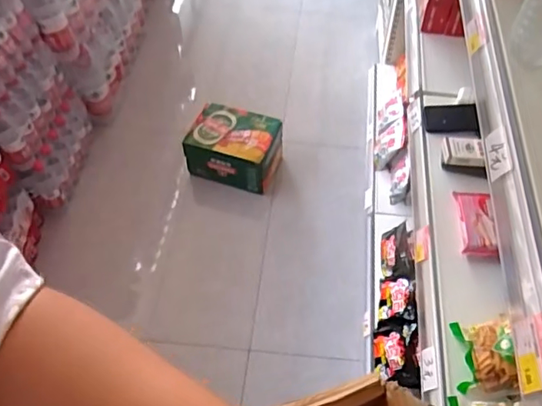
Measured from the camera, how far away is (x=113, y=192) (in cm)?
188.0

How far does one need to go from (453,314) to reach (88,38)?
56.52 inches

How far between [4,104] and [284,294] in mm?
948

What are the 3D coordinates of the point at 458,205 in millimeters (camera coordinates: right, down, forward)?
(363, 5, 993)

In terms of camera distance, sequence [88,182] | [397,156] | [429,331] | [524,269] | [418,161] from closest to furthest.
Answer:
[524,269]
[429,331]
[418,161]
[397,156]
[88,182]

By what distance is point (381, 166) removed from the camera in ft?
5.42

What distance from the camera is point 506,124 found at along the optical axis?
0.61 metres

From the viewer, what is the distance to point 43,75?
1619 mm

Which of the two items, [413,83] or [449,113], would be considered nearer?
[449,113]

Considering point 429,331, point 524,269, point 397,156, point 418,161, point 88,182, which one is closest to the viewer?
point 524,269

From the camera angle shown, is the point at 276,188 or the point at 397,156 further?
the point at 276,188

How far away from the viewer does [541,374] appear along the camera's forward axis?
0.46 m

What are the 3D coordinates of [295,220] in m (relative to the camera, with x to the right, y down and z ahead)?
(0.094, 0.062, 1.890)

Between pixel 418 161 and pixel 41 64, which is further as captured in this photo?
pixel 41 64

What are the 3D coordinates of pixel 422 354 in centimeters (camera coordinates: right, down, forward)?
(25.9, 25.6, 87.9)

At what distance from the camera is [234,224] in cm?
197.5

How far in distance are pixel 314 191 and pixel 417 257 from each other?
958 mm

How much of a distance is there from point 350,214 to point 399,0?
2.459ft

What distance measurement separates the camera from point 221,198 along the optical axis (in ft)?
6.61

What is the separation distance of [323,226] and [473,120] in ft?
2.84

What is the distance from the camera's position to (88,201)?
1.87 metres

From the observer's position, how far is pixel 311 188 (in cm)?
192.1

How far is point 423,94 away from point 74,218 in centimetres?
124.6
